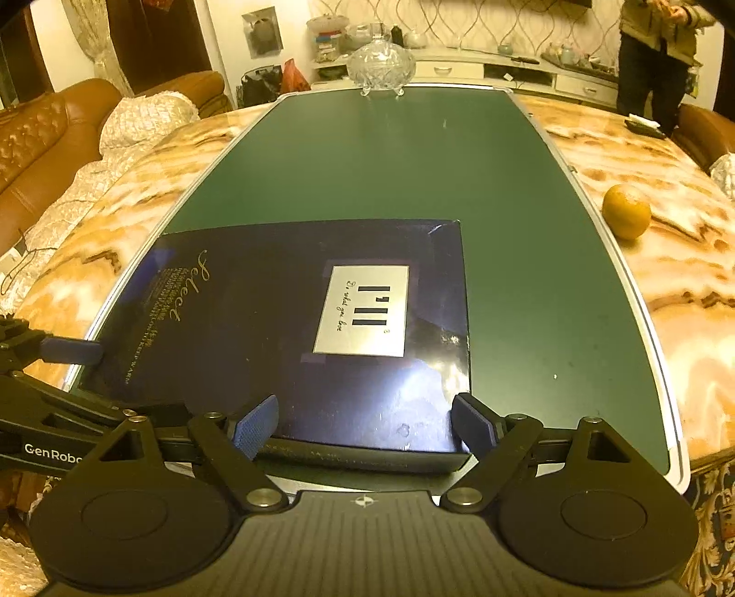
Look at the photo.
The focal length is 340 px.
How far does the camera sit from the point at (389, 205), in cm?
I'd say 36.2 cm.

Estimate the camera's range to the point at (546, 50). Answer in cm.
Estimated at 143.7 cm.

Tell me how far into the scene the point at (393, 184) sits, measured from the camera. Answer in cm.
38.7 cm, roughly.

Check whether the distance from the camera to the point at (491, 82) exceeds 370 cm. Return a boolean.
False

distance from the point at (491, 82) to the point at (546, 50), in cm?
Close to 54.8 cm.

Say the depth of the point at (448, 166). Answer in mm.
About 407 mm from the camera.

